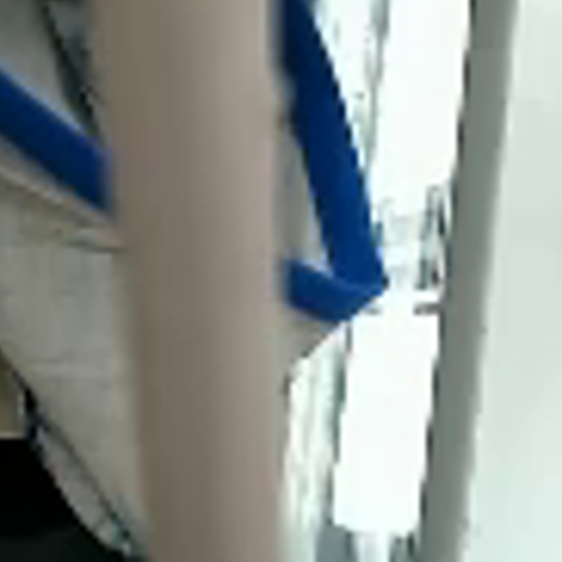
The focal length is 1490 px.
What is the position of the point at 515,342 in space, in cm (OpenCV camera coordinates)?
(5.0, 1.3, 32.2)

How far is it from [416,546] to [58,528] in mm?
79

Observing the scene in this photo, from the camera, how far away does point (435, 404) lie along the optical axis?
31.3cm

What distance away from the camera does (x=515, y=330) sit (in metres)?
0.32

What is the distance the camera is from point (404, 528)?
0.31 metres

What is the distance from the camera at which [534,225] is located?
12.93 inches

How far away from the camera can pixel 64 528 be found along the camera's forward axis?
27.1 cm

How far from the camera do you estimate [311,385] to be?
30.2 centimetres

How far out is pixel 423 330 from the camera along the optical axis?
313 mm

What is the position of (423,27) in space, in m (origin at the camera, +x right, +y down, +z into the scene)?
(0.030, -0.053, 0.322)

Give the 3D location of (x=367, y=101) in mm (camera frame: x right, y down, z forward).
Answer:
(18, -37, 314)

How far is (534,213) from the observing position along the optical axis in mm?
329

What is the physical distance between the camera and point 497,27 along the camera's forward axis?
0.33 meters
